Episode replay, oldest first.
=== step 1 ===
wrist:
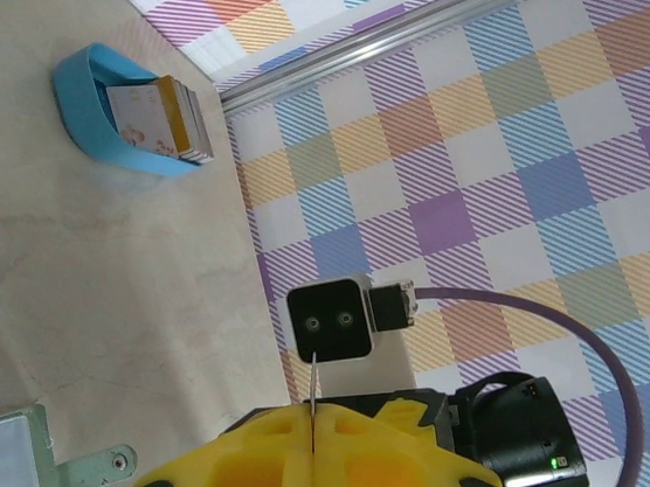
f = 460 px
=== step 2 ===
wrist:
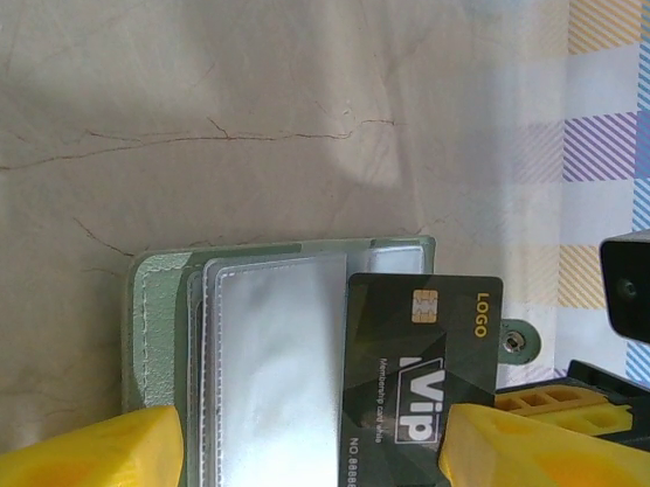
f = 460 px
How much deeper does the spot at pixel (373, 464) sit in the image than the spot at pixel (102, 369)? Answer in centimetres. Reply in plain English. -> It's 5.9cm farther away.
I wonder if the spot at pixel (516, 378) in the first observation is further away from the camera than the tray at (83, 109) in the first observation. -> no
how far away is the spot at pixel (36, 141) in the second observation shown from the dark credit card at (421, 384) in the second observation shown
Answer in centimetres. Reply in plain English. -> They're about 12.5cm apart.
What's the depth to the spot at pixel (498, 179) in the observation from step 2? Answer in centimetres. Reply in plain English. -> Somewhere near 33.9cm.
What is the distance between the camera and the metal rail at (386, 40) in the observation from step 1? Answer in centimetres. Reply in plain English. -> Somewhere near 81.1cm.
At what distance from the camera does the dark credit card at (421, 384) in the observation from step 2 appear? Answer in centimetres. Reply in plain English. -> About 14.9cm from the camera.
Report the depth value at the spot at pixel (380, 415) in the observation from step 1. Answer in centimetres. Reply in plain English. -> Somewhere near 18.1cm.
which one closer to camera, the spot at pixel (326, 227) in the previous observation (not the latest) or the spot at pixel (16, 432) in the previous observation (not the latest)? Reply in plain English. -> The spot at pixel (16, 432) in the previous observation (not the latest) is in front.
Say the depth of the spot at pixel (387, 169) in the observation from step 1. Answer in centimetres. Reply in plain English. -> Somewhere near 80.1cm.
